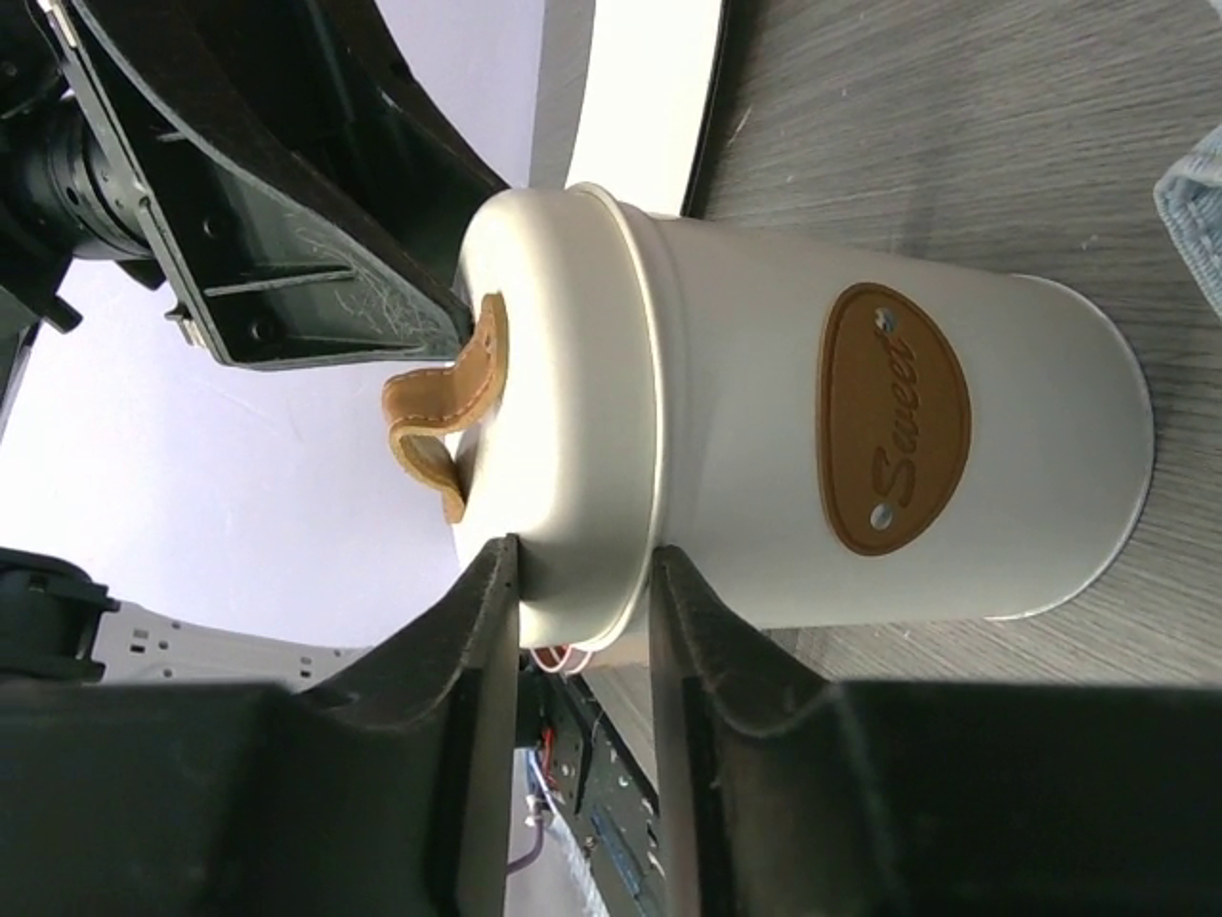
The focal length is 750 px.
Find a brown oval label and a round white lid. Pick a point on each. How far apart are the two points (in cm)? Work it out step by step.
Brown oval label: at (892, 390), depth ≈ 15.3 cm
Round white lid: at (562, 467), depth ≈ 12.9 cm
Gap in the image plane ≈ 6.8 cm
Depth gap = 15.3 − 12.9 = 2.4 cm
Total distance = √(gap in the image plane² + depth gap²) = √(6.8² + 2.4²) = 7.2 cm
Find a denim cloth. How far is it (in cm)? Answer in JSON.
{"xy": [1190, 190], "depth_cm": 12.7}
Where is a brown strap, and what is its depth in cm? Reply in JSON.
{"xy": [426, 402], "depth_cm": 15.5}
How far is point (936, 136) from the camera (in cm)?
25.4
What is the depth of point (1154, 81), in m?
0.188
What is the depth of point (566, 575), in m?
0.137
